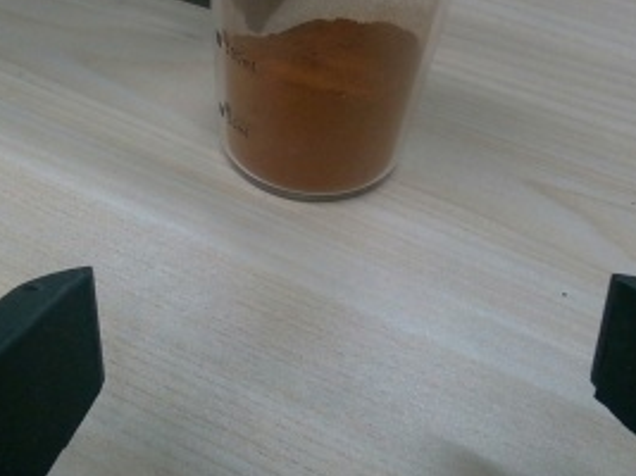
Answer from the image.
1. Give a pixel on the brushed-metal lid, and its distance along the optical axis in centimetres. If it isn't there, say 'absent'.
absent
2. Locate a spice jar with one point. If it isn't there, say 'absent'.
x=325, y=79
